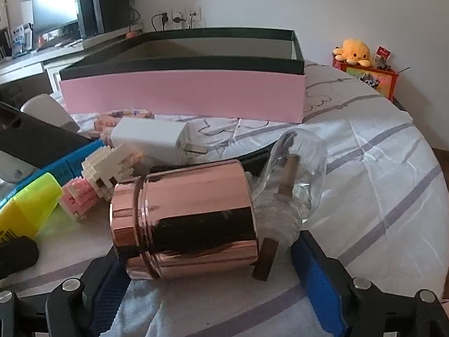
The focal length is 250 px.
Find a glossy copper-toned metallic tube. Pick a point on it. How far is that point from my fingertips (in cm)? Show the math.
Where the fingertips would meet: pixel (215, 238), depth ≈ 12.9 cm
Glossy copper-toned metallic tube: pixel (183, 222), depth ≈ 8.5 cm
Forward = object depth − fingertip depth = 8.5 − 12.9 = -4.4 cm
Right of the fingertips ≈ -1.1 cm
Down from the fingertips ≈ -1.8 cm
Straight-line distance = √(forward² + right² + down²) = √((-4.4)² + (-1.1)² + (-1.8)²) = 4.9 cm
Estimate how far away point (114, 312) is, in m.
0.078
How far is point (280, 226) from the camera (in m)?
0.100
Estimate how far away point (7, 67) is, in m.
1.044
